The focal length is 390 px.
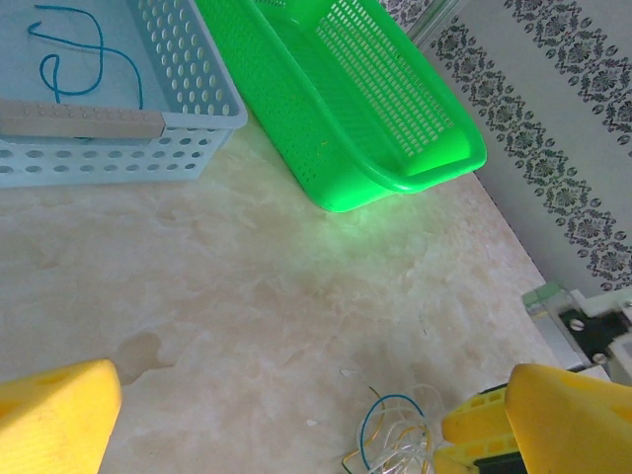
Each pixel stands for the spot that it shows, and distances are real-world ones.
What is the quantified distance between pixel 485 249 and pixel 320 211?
28.0 centimetres

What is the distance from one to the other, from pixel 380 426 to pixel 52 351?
233 millimetres

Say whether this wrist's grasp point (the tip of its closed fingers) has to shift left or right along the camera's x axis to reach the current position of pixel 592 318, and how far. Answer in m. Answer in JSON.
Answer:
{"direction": "right", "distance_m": 0.136}

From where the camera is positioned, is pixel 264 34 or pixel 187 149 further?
pixel 264 34

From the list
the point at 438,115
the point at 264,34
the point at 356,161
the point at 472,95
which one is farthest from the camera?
the point at 472,95

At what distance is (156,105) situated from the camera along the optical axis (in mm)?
341

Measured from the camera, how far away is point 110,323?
23.6 cm

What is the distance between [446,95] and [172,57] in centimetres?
33.0

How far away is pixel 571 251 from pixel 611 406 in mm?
671

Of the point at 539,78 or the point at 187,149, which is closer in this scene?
the point at 187,149

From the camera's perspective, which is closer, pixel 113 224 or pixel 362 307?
pixel 113 224

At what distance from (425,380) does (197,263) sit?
0.747 feet

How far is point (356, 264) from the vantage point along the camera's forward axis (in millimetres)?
382

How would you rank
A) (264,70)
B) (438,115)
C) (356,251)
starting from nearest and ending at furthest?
(264,70)
(356,251)
(438,115)

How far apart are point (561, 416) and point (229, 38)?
1.324 ft

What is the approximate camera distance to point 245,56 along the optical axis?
14.72 inches

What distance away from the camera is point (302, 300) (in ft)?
1.065

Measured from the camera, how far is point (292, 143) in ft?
1.228

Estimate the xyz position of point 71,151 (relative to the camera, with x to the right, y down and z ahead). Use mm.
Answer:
(-143, -53, 232)

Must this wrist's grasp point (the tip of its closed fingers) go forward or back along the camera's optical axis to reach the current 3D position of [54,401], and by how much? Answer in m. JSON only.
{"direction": "back", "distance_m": 0.021}

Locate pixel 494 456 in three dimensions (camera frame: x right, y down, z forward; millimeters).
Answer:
(94, 110, 195)

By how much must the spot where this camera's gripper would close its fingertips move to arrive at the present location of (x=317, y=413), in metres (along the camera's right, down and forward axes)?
(0.005, 0.090, 0.185)

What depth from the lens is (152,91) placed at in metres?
0.347

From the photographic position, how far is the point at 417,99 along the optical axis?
0.504m

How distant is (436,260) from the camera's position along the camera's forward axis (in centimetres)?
46.1

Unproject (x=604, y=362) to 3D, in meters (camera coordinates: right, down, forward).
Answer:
(0.141, 0.059, 0.183)

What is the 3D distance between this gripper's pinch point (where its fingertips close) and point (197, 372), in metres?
0.179
